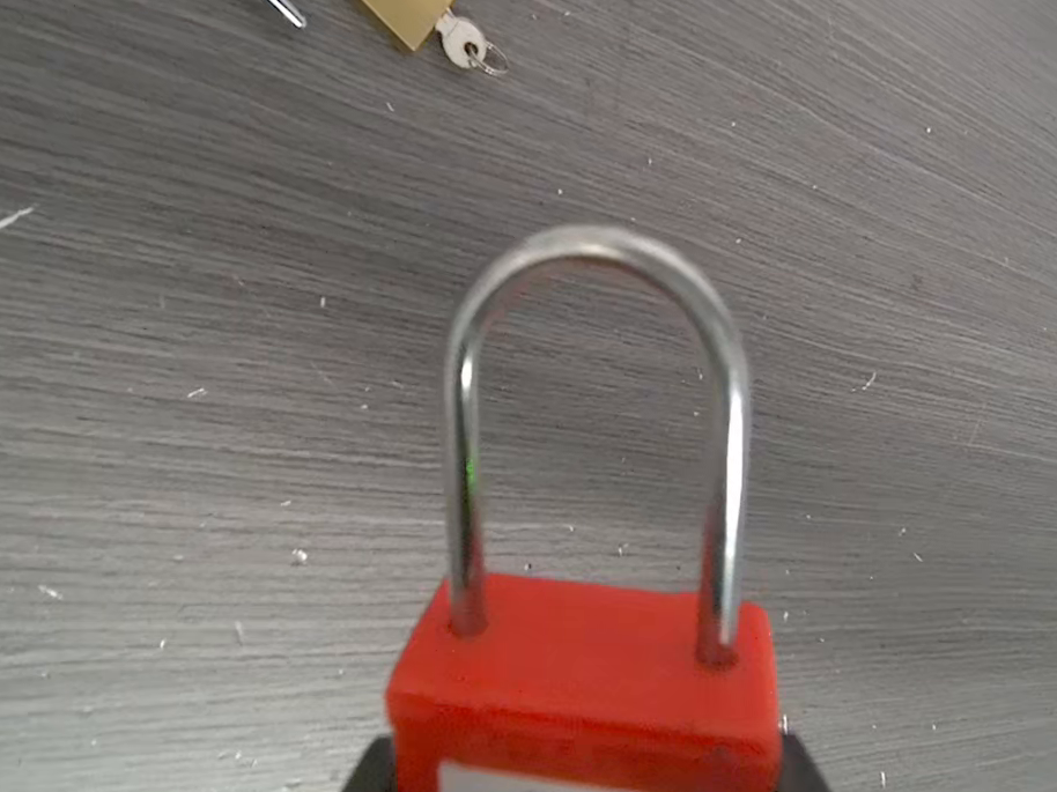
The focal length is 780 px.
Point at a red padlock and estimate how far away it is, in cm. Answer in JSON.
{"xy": [588, 742], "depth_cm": 7.6}
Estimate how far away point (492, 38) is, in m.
0.273
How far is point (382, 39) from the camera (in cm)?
25.1
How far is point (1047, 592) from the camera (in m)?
0.457
